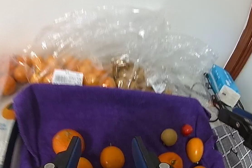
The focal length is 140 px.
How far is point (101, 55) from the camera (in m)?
0.27
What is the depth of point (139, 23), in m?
0.26
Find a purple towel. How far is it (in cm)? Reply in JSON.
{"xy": [109, 110], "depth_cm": 23.2}
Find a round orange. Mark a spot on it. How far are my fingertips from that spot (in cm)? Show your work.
Where the fingertips would meet: pixel (106, 140), depth ≈ 13.1 cm
Round orange: pixel (111, 158), depth ≈ 15.8 cm
Ahead = object depth − fingertip depth = 15.8 − 13.1 = 2.7 cm
Right of the fingertips ≈ 0.6 cm
Down from the fingertips ≈ 3.0 cm
Total distance = √(ahead² + right² + down²) = √(2.7² + 0.6² + 3.0²) = 4.1 cm
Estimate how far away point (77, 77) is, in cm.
23.2
